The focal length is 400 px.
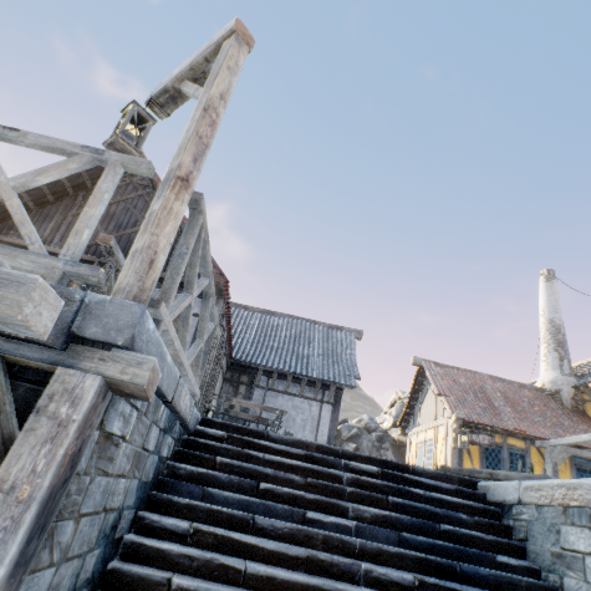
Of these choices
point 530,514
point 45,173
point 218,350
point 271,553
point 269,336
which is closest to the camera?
point 45,173

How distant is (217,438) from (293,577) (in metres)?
2.41

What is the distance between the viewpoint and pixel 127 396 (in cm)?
241

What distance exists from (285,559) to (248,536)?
0.42m

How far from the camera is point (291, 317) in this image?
16602 millimetres

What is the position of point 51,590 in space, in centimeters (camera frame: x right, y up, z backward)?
(-143, -173, -222)

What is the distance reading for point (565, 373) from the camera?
57.3ft

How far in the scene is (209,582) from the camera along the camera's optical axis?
3.38 meters

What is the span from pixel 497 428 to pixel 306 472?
1097 cm

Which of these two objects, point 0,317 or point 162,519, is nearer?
point 0,317

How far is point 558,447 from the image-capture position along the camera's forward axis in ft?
45.0

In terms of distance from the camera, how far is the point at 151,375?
91.4 inches

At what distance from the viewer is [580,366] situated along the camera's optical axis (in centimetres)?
2075

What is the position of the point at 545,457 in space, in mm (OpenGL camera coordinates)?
(8772, -5728, -14093)

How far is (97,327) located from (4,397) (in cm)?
60

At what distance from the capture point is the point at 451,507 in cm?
540

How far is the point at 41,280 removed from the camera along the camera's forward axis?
1616mm

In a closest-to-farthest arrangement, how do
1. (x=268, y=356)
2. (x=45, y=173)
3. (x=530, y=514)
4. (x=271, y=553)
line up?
(x=45, y=173) → (x=271, y=553) → (x=530, y=514) → (x=268, y=356)

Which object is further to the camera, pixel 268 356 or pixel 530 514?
pixel 268 356

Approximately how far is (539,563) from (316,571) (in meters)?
2.76

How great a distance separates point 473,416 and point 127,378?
14618 mm

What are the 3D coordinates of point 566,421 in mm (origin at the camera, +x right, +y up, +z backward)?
(10561, -4949, -15721)

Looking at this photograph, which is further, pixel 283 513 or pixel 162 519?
pixel 283 513
